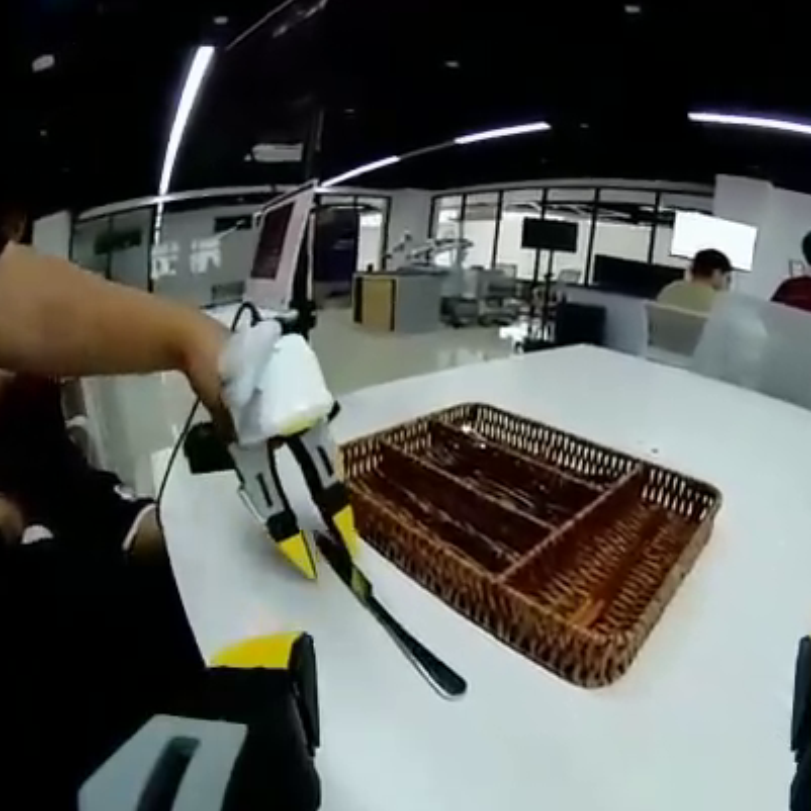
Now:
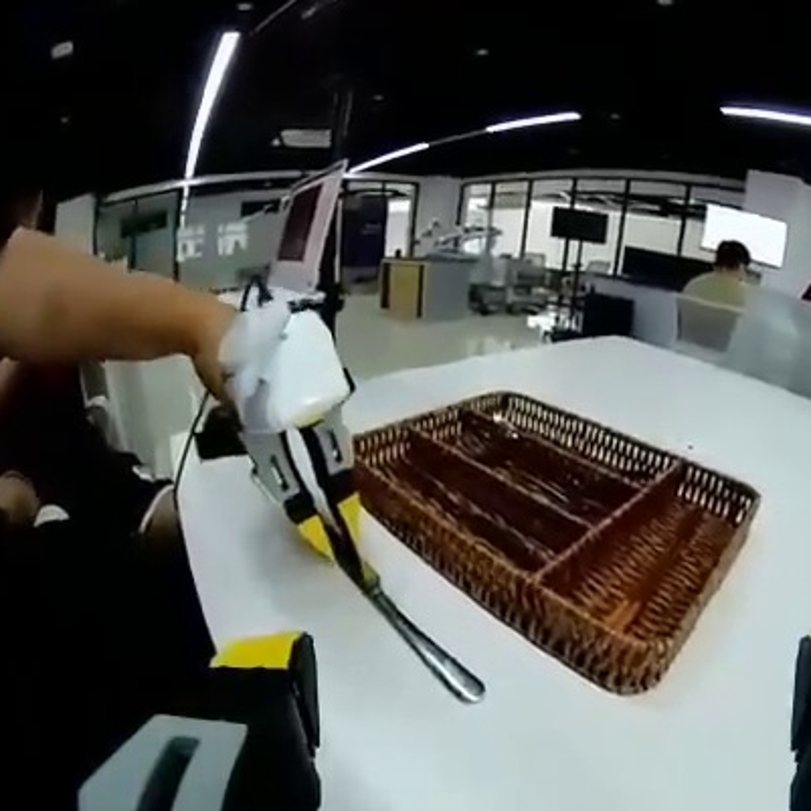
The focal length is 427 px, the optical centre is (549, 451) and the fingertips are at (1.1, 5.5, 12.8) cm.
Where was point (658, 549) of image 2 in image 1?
[621, 548]
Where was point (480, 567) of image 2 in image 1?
[448, 570]
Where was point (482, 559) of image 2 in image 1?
[450, 562]
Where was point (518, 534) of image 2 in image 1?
[486, 539]
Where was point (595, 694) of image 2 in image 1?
[562, 688]
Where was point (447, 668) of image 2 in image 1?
[430, 667]
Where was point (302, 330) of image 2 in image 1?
[291, 341]
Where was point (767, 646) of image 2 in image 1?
[735, 637]
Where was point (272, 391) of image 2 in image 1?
[265, 399]
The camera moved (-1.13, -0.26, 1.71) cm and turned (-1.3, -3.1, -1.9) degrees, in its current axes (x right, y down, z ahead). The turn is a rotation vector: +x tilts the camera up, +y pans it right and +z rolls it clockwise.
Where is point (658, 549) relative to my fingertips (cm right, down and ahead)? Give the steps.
Same point in image 1: (621, 548)
Lens distortion: too large to triangulate
Estimated depth ≈ 36.8 cm
Right of the camera ≈ 9.8 cm
Down from the camera ≈ 8.8 cm
From the fingertips = (right, down, depth) − fingertips = (9.8, 8.8, 36.8) − (1.1, 5.5, 12.8) = (8.7, 3.3, 24.0) cm
Would the fingertips close on that exact spot? no
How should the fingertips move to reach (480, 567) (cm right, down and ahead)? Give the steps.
Same point in image 1: (448, 570)
Lens distortion: too large to triangulate
Estimated depth ≈ 28.6 cm
Right of the camera ≈ -4.8 cm
Down from the camera ≈ 8.0 cm
From the fingertips = (right, down, depth) − fingertips = (-4.8, 8.0, 28.6) − (1.1, 5.5, 12.8) = (-5.9, 2.5, 15.8) cm
Would the fingertips close on that exact spot? no
